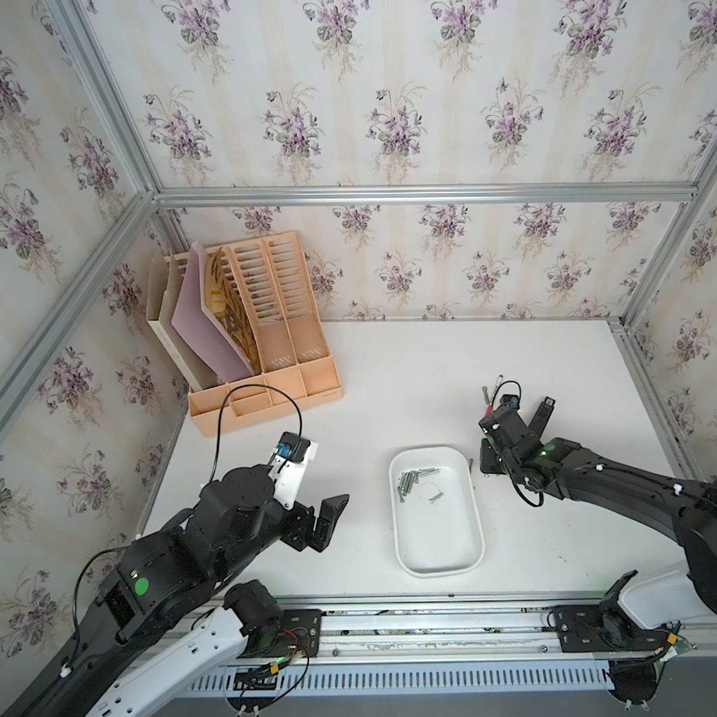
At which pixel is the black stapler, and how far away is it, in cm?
(538, 423), 98.8 cm
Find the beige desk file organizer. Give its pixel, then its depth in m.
(264, 288), 1.112 m
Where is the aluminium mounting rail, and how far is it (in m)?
(398, 633), 0.758 m
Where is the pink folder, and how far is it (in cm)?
(187, 313), 83.9 cm
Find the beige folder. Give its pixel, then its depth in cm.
(166, 273), 88.6 cm
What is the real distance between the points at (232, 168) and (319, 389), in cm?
52.2
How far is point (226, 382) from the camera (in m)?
0.975
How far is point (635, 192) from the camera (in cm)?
96.8
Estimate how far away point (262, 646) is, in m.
0.655
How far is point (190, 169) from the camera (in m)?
0.942
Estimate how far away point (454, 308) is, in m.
1.247
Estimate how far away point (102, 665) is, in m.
0.403
